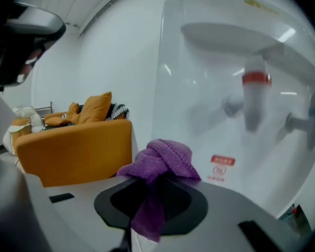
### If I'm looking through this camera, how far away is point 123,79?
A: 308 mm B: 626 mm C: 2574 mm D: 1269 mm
B

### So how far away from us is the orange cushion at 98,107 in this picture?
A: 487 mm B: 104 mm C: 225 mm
A

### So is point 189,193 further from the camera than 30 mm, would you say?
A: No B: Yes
B

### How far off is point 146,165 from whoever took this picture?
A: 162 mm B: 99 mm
B

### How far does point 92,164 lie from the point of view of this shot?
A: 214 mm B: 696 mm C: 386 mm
C

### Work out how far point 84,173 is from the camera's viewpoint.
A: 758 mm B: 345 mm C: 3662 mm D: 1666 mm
B

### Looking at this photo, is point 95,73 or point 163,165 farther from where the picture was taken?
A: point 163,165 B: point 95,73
B

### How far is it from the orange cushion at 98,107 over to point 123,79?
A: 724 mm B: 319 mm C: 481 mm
B

